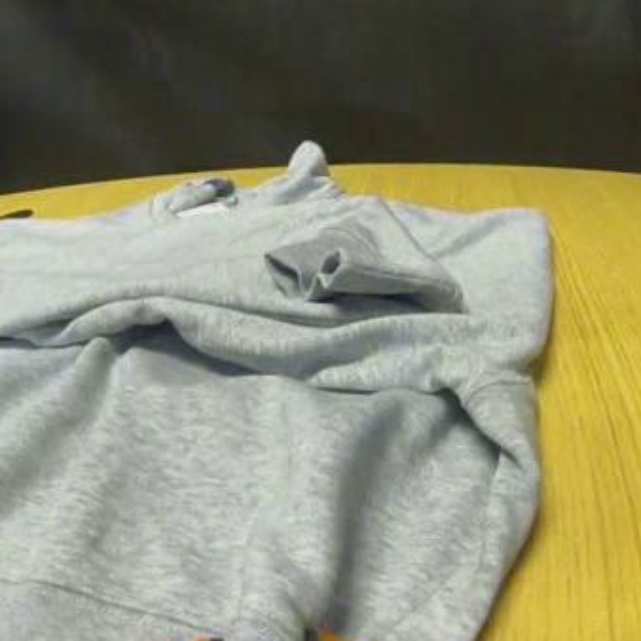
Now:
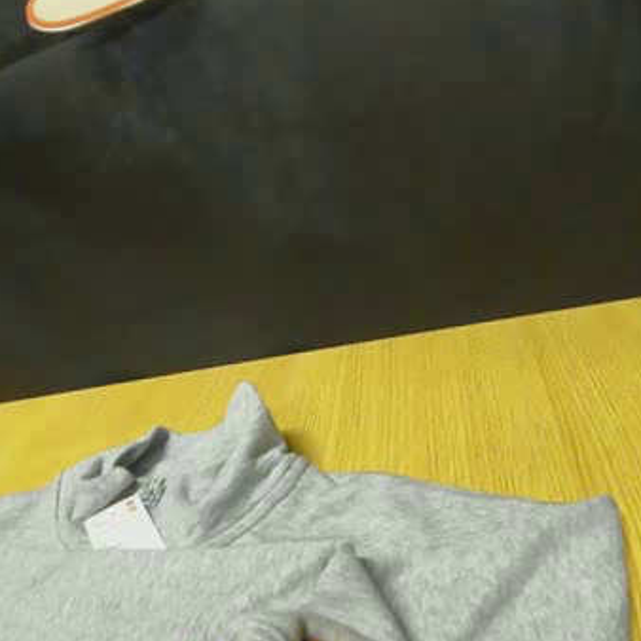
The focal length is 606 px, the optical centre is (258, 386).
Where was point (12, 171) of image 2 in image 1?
[150, 8]
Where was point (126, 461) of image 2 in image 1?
[212, 184]
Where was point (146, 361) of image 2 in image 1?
[211, 158]
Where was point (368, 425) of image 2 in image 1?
[379, 198]
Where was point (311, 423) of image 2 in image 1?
hidden
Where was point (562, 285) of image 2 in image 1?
[532, 153]
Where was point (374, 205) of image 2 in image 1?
[408, 73]
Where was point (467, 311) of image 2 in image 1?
[460, 158]
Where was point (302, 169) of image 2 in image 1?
[364, 41]
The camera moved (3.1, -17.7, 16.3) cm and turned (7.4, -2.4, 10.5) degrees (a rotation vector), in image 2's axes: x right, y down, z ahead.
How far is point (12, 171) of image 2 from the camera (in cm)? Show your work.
In image 1: (150, 8)
Lens distortion: too large to triangulate
Depth ≈ 46.0 cm
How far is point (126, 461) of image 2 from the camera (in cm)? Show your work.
In image 1: (212, 184)
Lens distortion: too large to triangulate
Depth ≈ 39.0 cm
